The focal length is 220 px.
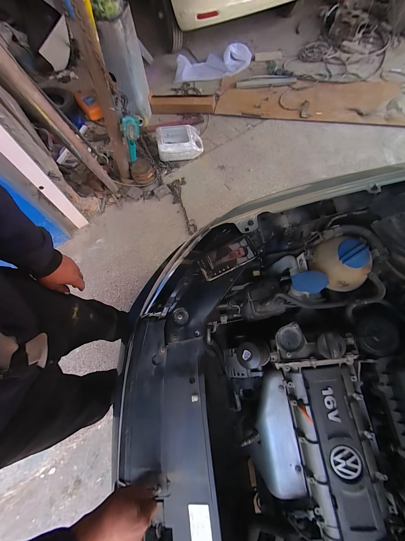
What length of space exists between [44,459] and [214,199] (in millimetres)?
1715

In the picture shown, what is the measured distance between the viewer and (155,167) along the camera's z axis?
5.298ft

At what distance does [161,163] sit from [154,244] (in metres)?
0.691

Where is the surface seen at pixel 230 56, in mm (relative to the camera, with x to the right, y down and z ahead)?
(265, -1994, 2069)

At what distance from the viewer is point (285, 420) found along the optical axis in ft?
2.078

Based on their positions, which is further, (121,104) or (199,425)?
(121,104)

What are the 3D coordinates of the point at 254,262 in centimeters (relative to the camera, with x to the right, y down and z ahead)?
(15.2, -2.3, 65.1)

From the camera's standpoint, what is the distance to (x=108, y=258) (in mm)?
1452

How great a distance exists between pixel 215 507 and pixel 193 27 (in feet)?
10.068

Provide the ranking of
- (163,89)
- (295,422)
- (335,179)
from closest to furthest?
(295,422)
(335,179)
(163,89)

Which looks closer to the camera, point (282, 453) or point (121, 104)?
point (282, 453)

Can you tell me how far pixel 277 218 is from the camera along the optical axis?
67.0 cm

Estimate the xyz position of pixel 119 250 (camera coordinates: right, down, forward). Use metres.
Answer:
(-0.551, -0.131, 1.474)

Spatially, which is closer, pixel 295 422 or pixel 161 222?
pixel 295 422

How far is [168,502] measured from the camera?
0.501 meters

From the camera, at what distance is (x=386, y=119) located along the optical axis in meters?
1.737

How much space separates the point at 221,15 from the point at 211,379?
112.26 inches

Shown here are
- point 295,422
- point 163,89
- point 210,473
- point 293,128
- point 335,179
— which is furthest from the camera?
point 163,89

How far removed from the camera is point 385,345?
531mm

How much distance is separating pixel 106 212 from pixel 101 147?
0.718 m

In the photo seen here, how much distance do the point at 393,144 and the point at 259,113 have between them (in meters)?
1.046

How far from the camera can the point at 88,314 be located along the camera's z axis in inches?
28.08

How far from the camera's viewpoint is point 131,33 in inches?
57.49
